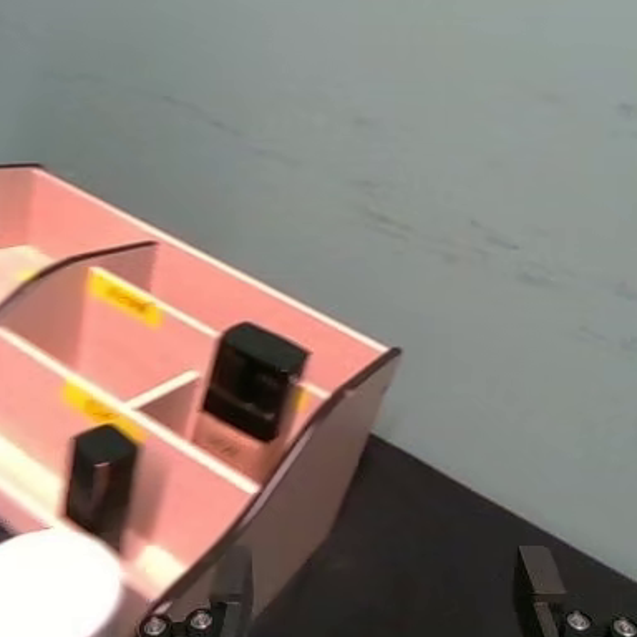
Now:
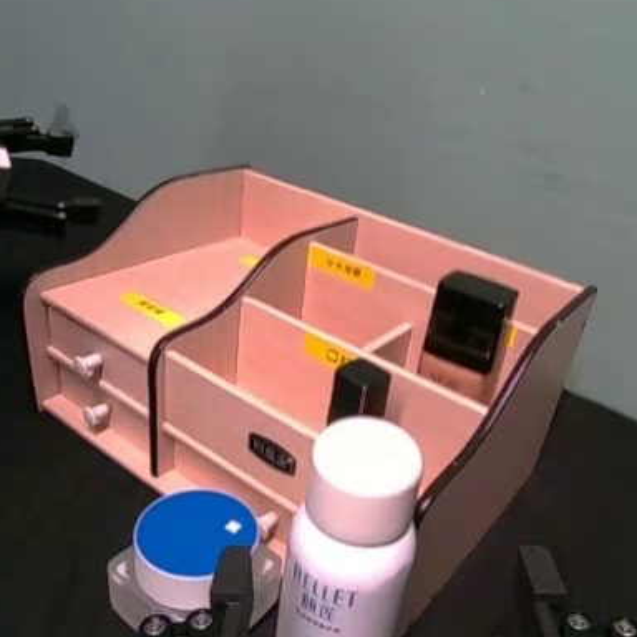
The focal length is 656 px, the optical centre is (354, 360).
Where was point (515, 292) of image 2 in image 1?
[306, 353]
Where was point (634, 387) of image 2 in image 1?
[445, 440]
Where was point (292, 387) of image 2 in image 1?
[46, 437]
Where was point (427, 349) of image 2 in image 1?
[206, 407]
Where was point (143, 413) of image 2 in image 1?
out of view
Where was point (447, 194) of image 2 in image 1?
[272, 222]
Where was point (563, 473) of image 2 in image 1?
[360, 535]
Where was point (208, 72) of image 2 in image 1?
[19, 47]
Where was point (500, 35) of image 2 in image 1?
[335, 63]
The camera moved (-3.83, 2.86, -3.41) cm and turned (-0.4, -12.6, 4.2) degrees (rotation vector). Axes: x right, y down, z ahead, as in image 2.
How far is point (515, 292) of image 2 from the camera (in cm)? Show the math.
Match in image 1: (306, 353)
Lens distortion: small
With the camera's turn undone = (306, 353) rotated by (0.4, 12.6, -4.2) degrees = (450, 347)
Disparity in x = 450 − 515 = -65 px
Pixels from centre = 450 − 354 = 96 px
Depth = (focal length × move right − pixels from centre × move ahead) ÷ disparity = (656 × (-3.83) − 96 × (-3.41)) ÷ (-65) = (-2512.48 − (-327.36)) ÷ (-65) = -2185.12 ÷ (-65) = 33.6 cm
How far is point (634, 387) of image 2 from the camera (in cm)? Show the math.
Match in image 1: (445, 440)
Lens distortion: small
With the camera's turn undone = (445, 440) rotated by (0.4, 12.6, -4.2) degrees = (605, 427)
Disparity in y = 427 − 387 = 40 px
Pixels from centre = 427 − 360 = 67 px
Depth = (focal length × move down − pixels from centre × move ahead) ÷ disparity = (656 × 2.86 − 67 × (-3.41)) ÷ 40 = (1876.16 − (-228.47)) ÷ 40 = 2104.63 ÷ 40 = 52.6 cm
